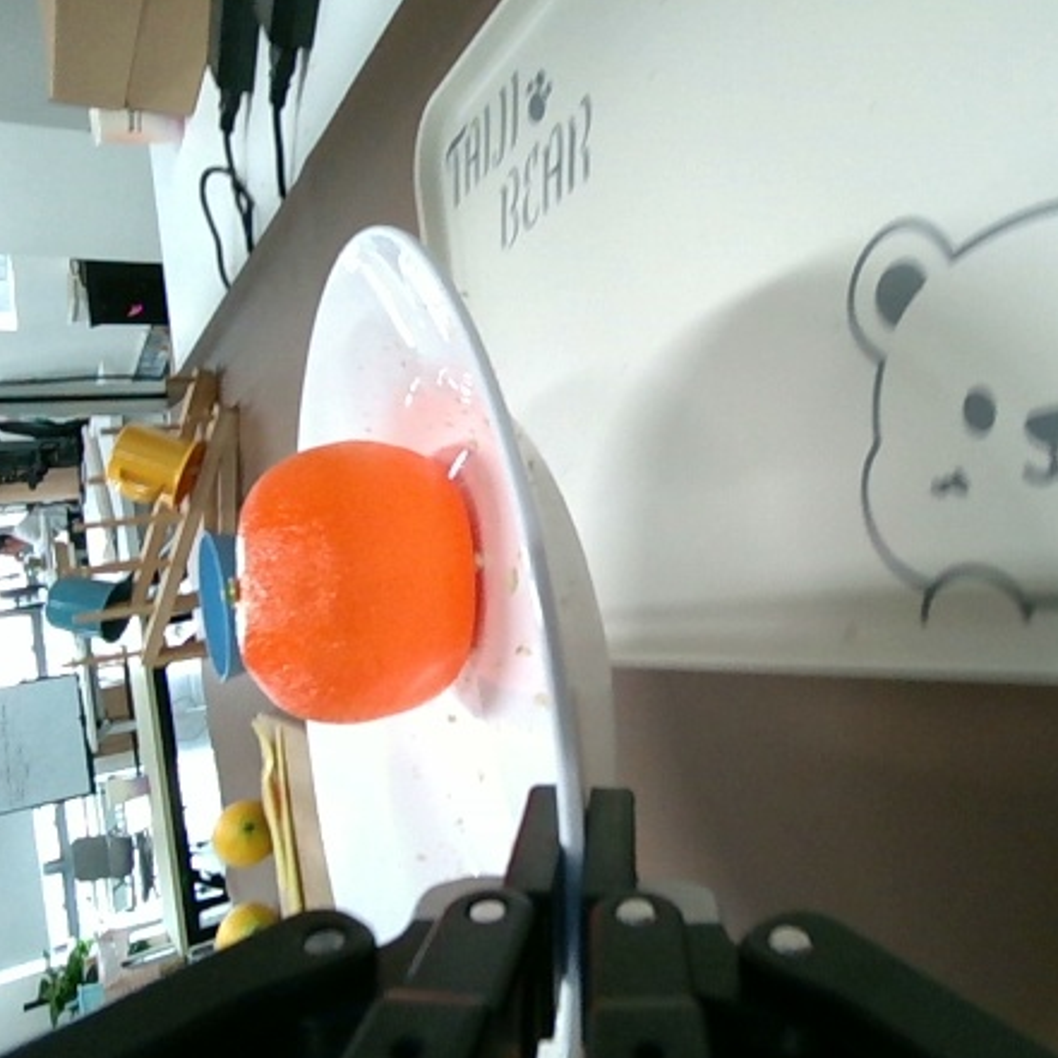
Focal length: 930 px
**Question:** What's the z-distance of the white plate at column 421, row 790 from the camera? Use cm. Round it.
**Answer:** It's about 28 cm away.

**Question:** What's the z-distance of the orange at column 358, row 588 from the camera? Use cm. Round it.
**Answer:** It's about 22 cm away.

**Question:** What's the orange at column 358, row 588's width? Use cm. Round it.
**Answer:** Something like 6 cm.

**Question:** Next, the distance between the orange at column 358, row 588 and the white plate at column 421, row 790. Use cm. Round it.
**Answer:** Roughly 9 cm in a straight line.

